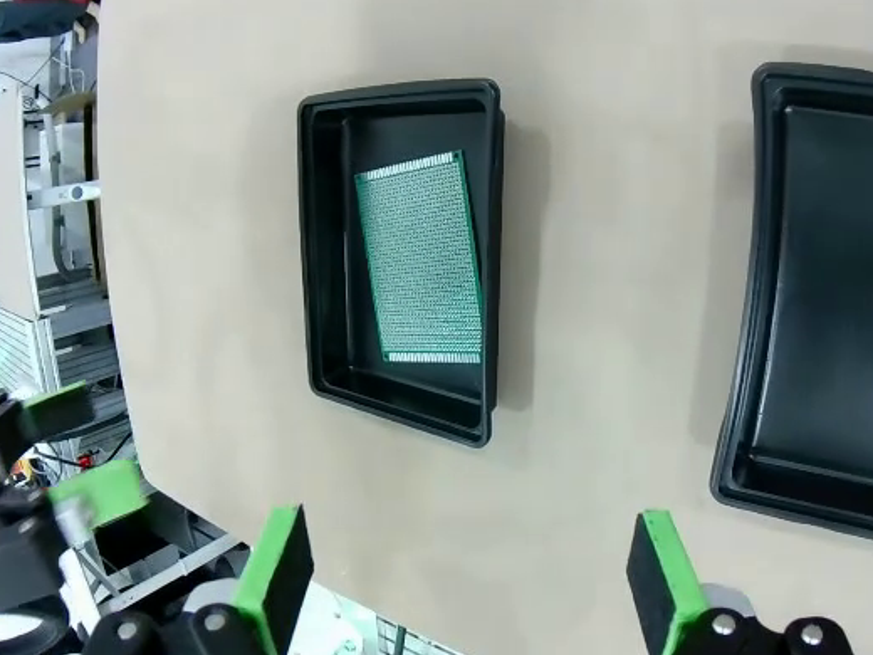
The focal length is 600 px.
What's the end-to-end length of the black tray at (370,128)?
19.0 cm

